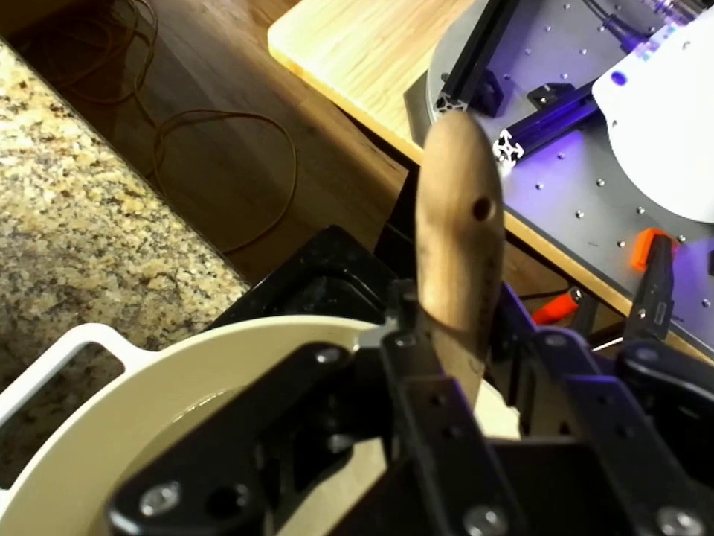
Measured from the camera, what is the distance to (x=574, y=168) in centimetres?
46.4

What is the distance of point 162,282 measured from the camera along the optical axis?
41.8cm

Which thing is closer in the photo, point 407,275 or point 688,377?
point 688,377

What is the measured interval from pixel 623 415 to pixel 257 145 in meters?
1.449

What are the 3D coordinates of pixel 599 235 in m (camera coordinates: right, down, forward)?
(0.197, -0.026, 0.444)

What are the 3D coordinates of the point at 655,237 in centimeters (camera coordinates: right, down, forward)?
(23.8, -2.5, 43.6)

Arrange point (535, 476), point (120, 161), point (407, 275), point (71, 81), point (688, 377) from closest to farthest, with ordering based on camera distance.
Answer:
point (535, 476), point (688, 377), point (120, 161), point (407, 275), point (71, 81)

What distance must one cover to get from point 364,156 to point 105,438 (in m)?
1.333

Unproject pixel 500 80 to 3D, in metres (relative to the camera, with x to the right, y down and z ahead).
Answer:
(0.127, -0.166, 0.486)

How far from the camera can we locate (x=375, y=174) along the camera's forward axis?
1488 mm

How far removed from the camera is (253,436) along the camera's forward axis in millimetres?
97

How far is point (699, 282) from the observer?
17.39 inches

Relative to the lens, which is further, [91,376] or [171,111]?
[171,111]

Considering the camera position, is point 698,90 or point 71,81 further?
point 71,81

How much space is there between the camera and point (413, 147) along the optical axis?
1.521 feet

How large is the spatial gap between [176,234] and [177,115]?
1.149 metres

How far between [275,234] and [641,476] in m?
1.327

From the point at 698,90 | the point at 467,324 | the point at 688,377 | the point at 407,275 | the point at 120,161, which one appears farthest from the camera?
the point at 407,275

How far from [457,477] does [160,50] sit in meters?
1.683

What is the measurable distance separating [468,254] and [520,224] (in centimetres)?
32.5

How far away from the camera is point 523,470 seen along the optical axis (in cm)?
9.2

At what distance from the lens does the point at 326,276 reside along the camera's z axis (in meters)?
0.380

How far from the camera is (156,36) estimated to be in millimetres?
1544
